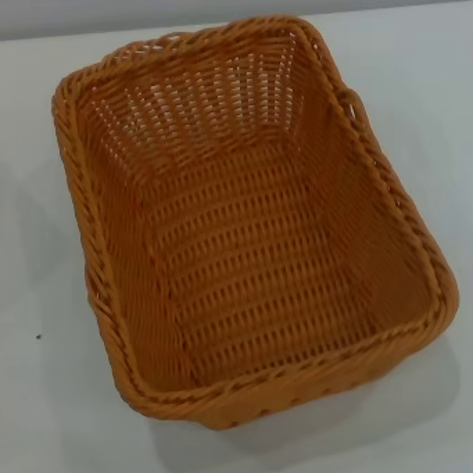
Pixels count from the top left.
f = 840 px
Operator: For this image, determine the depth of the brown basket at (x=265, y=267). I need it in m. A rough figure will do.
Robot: 0.58 m
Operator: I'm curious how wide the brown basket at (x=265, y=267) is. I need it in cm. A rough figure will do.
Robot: 19 cm
